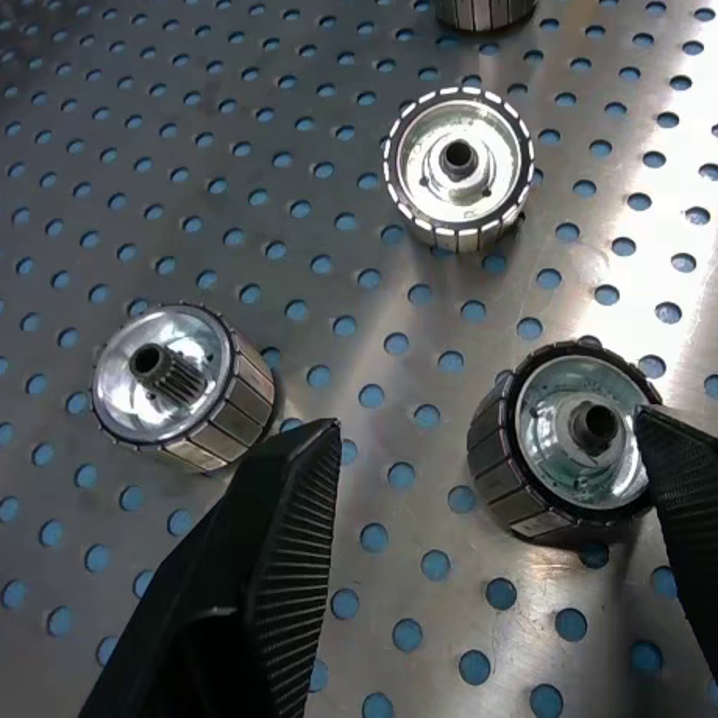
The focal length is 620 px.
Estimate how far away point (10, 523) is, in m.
0.164
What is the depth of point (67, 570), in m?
0.156
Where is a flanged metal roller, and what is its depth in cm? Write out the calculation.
Location: (184, 390)
Edges: (99, 354), (270, 414)
Apparent size = sqrt((270 - 99)^2 + (414 - 354)^2) = 181 px
Real size: about 4.4 cm
Distance = focal length * real size / apparent size = 620 * 4.4 / 181 = 15.1 cm
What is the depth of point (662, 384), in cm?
15.1
